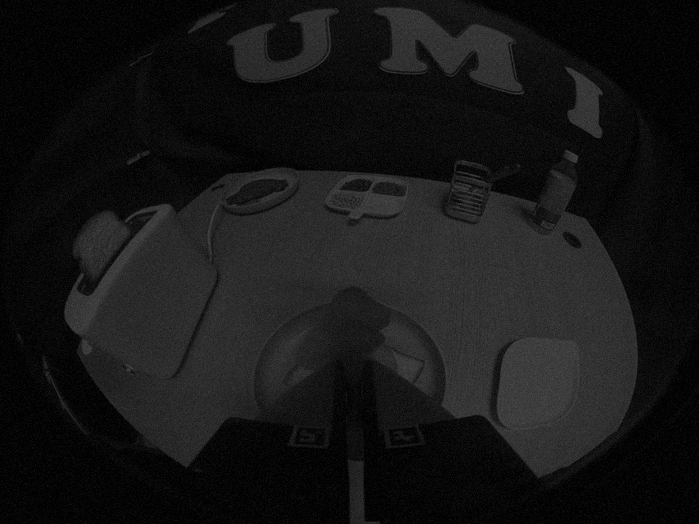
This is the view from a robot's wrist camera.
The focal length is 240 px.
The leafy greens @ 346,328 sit 0.159 m from the camera.
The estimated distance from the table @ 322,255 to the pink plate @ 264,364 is 0.214 m.
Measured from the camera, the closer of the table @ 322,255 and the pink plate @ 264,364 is the pink plate.
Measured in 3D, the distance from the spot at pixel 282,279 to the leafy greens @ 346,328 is 0.211 m.
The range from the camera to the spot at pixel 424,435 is 0.057 m.
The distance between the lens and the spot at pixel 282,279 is 0.345 m.
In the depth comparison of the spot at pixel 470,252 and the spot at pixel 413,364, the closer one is the spot at pixel 413,364.
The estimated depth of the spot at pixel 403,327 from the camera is 0.258 m.
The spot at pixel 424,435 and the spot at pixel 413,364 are 0.175 m apart.
